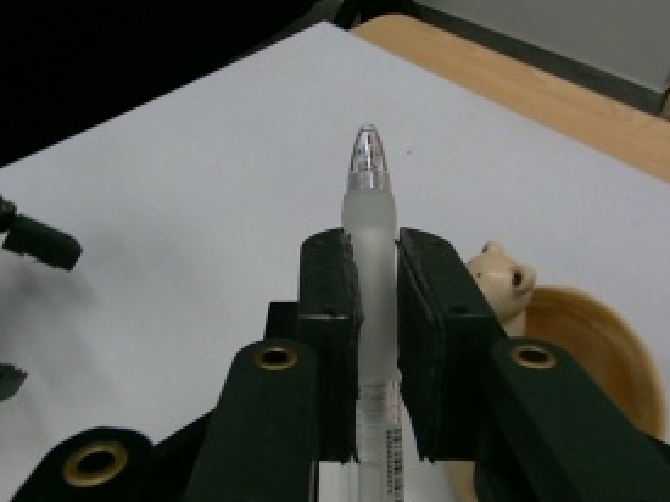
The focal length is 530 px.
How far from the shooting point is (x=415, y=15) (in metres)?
1.436

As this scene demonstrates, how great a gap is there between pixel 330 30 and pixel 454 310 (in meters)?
0.518

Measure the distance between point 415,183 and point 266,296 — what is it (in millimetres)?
135

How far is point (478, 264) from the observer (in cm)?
19.4

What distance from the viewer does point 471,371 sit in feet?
0.248

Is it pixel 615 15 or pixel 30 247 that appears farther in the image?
pixel 615 15

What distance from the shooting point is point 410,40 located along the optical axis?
1.821 ft

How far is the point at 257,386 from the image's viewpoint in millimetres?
63

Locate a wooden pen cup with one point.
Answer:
(588, 359)

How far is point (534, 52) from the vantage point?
59.32 inches

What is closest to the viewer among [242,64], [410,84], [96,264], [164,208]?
[96,264]

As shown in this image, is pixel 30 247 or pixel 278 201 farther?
pixel 278 201

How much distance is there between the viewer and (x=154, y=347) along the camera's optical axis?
0.302 metres

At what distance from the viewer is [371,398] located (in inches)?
3.54

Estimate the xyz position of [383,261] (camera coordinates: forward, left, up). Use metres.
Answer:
(0.094, -0.009, -0.002)

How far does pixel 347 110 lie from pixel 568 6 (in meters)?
1.221

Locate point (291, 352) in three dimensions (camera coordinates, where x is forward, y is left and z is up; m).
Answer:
(0.070, 0.006, -0.013)

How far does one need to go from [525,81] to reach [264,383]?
0.490 m
